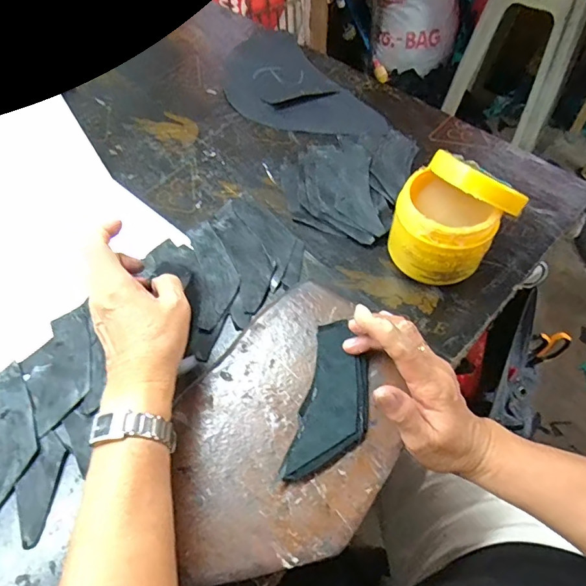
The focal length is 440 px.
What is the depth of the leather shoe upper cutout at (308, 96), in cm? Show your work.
Edge pixels: (262, 30), (380, 134)
Physical span ~ 23.3 cm
Span in pixels = sqrt((380 - 262)**2 + (134 - 30)**2) = 157 px
Depth = focal length * physical span / span in pixels = 440 * 23.3 / 157 = 65.3 cm
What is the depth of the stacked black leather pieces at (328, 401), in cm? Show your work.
Edge pixels: (343, 319), (299, 481)
Physical span ~ 14.1 cm
Span in pixels = sqrt((343 - 299)**2 + (481 - 319)**2) = 168 px
Depth = focal length * physical span / span in pixels = 440 * 14.1 / 168 = 36.9 cm
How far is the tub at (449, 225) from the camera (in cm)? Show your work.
Edge pixels: (482, 170), (415, 281)
Physical span ~ 12.5 cm
Span in pixels = sqrt((482 - 415)**2 + (281 - 170)**2) = 130 px
Depth = focal length * physical span / span in pixels = 440 * 12.5 / 130 = 42.3 cm
